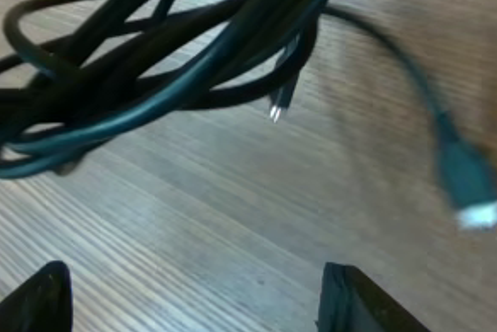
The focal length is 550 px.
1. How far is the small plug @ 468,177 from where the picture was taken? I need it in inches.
roughly 9.2 inches
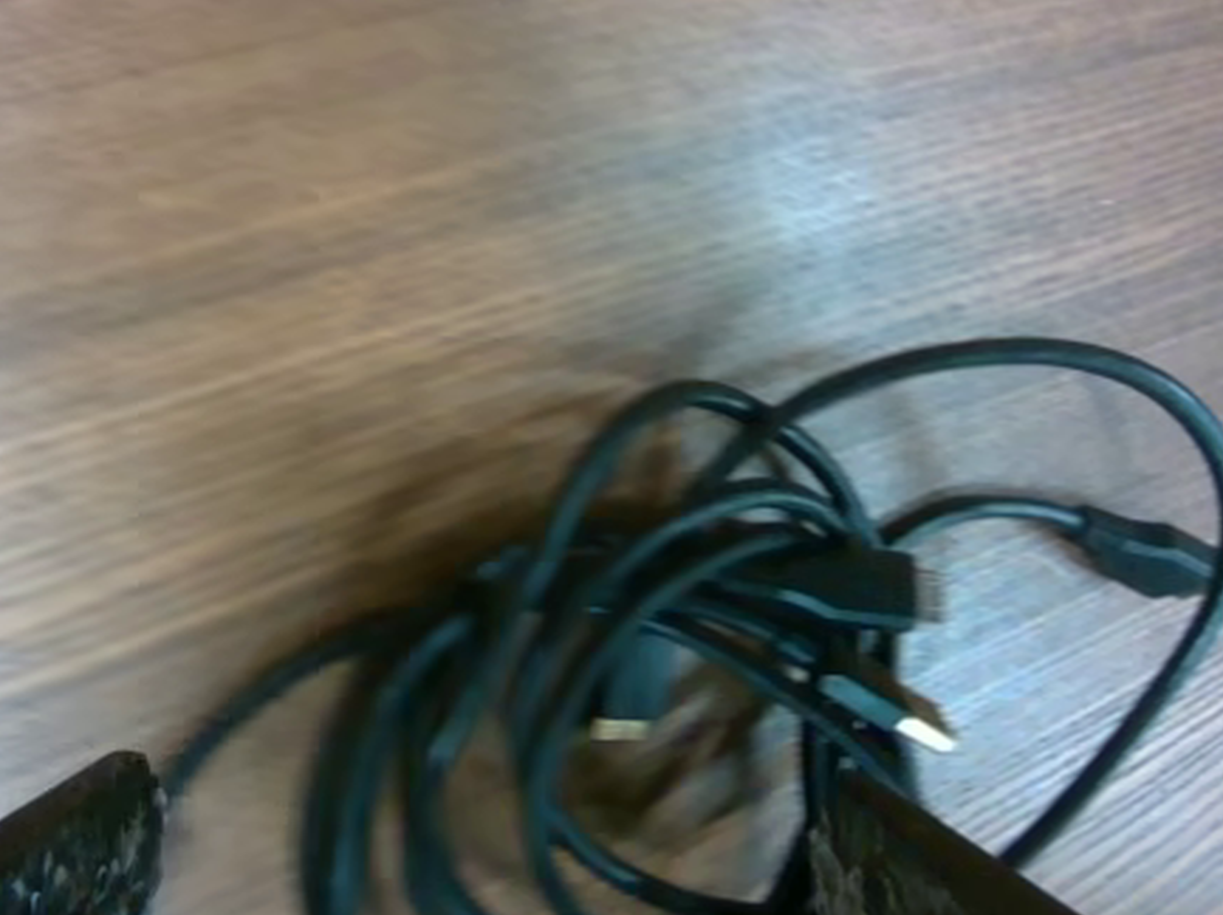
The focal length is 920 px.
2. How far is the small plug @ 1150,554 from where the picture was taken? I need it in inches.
roughly 9.2 inches
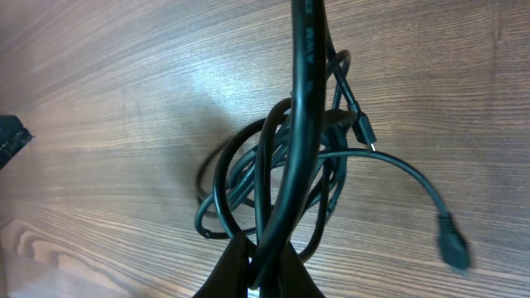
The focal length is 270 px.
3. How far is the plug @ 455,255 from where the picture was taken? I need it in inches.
roughly 9.3 inches
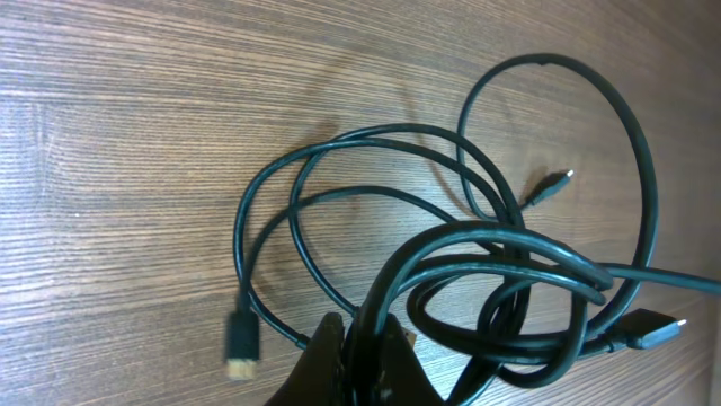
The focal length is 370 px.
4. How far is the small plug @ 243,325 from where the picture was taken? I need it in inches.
roughly 8.7 inches
